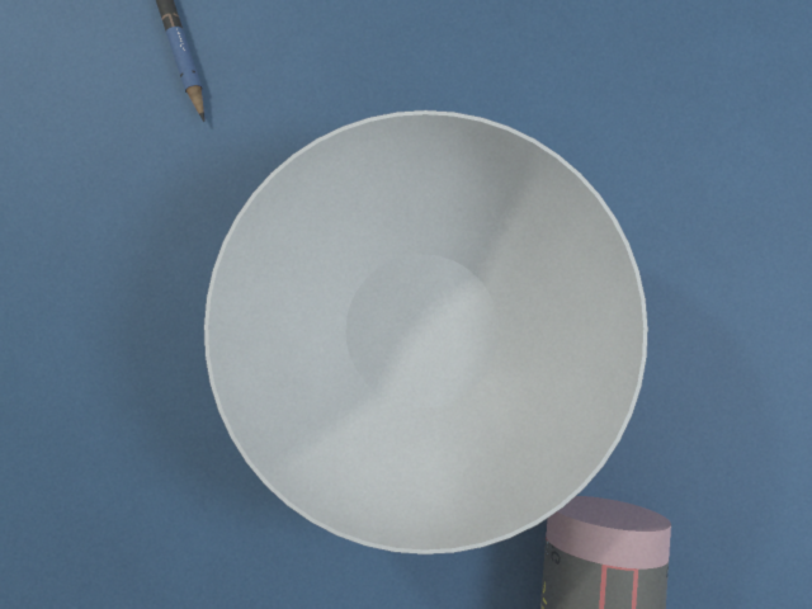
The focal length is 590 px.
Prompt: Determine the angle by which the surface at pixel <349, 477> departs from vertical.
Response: about 32 deg

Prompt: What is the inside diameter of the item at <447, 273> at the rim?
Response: about 169 millimetres

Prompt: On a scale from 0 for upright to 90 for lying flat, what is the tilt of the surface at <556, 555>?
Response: about 20 deg

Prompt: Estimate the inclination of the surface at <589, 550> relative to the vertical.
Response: about 57 deg

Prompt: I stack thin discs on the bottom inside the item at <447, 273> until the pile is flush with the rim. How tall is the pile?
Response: about 71 millimetres

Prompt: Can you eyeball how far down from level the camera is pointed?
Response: about 87 deg

